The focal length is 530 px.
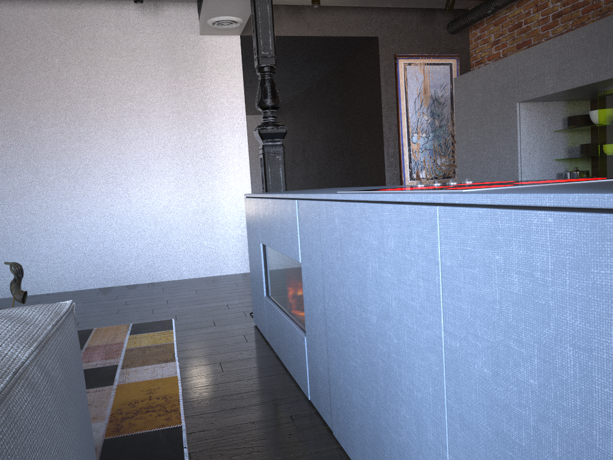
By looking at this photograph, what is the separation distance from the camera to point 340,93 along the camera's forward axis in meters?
7.07

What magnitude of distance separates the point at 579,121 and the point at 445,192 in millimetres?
3772

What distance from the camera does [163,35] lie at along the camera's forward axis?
17.0 ft

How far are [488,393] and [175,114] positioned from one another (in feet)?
16.0

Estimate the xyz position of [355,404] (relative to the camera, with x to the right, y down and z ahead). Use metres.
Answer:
(0.15, 0.50, 1.56)

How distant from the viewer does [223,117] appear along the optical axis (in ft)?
17.7

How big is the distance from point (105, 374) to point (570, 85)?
348 cm

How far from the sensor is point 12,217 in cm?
495

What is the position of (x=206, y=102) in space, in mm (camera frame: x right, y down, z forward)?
(-1006, -1317, 5326)

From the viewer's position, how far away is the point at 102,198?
514 centimetres

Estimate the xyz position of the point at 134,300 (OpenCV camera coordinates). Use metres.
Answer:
(-1.44, 0.56, 4.44)

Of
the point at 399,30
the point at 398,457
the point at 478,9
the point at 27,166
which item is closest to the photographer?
the point at 398,457

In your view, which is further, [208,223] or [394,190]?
[208,223]

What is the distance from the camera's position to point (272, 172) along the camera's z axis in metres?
3.59

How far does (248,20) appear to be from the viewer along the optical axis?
5.38 metres

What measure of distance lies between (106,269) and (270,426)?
374 centimetres

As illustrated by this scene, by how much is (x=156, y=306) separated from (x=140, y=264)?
123 cm

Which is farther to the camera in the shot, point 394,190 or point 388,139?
point 388,139

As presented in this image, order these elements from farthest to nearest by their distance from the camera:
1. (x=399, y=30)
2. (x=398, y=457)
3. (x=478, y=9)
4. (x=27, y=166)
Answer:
(x=399, y=30) > (x=478, y=9) > (x=27, y=166) > (x=398, y=457)

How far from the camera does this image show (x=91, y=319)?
3859 millimetres

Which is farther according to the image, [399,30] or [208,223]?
[399,30]

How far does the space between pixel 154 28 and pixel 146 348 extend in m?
3.45

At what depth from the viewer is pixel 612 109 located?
12.4 ft
